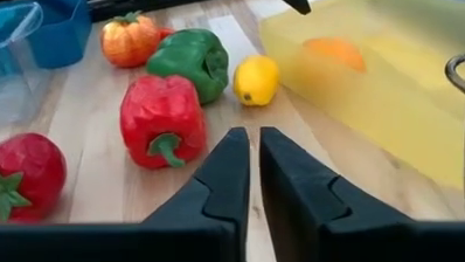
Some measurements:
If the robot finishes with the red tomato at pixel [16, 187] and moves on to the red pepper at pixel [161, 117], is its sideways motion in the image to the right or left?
right

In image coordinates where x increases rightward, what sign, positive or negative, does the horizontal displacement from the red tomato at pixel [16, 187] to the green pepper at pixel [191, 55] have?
positive

